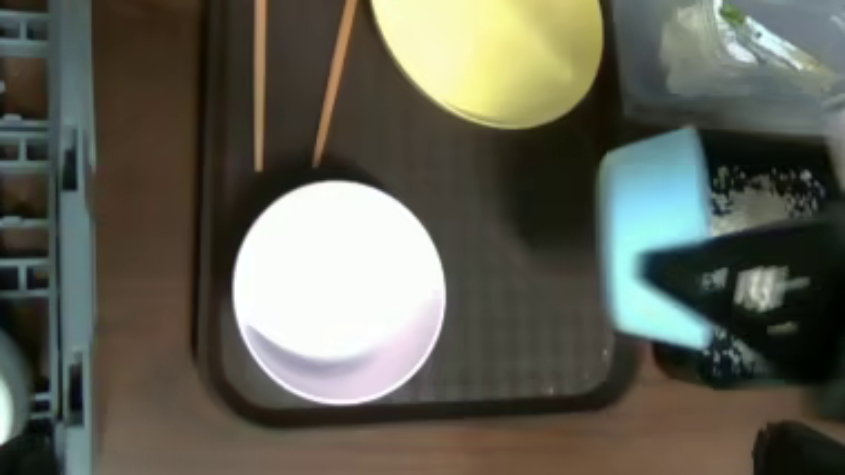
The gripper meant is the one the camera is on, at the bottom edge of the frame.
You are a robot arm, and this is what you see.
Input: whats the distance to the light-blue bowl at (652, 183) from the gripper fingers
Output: Approx. 29.1 cm.
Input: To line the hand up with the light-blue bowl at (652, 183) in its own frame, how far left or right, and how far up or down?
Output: Right 12.4 cm, down 7.2 cm.
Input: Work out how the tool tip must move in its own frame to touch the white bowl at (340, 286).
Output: Left 3.4 cm, down 15.8 cm, forward 29.7 cm.
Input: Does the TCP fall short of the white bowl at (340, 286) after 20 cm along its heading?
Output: Yes.
